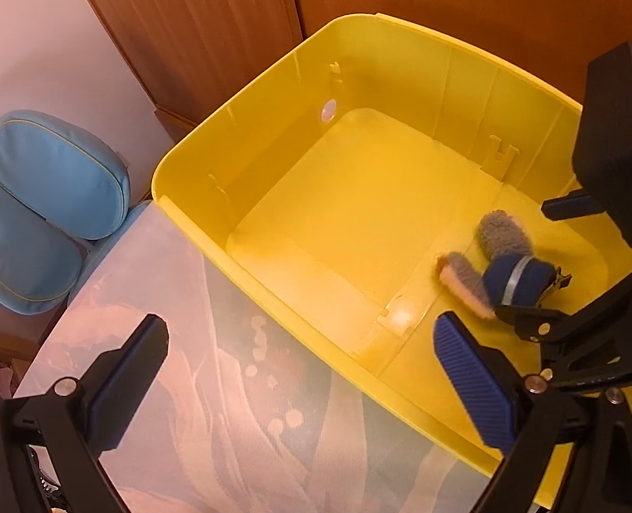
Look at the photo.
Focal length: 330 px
Prompt: distance camera point (145, 122)
a. 98.5cm
b. 47.6cm
Response: a

Prompt: How far into the scene is point (550, 350), counting from the camera?
a. 12.6cm
b. 7.2cm
c. 39.1cm
d. 22.2cm
Response: a

Prompt: Point (123, 385) or point (299, 345): which one is farther away from the camera?
a. point (123, 385)
b. point (299, 345)
Response: b

Prompt: hey which is further back, point (463, 223) or point (419, 491)
a. point (463, 223)
b. point (419, 491)
Response: a

Prompt: Could you estimate how far point (395, 109) is from the camera?
a. 44.6cm
b. 30.4cm
c. 65.3cm
Response: b

Prompt: Estimate the true distance between point (145, 122) and point (123, 385).
a. 117.9cm
b. 251.3cm
Response: a

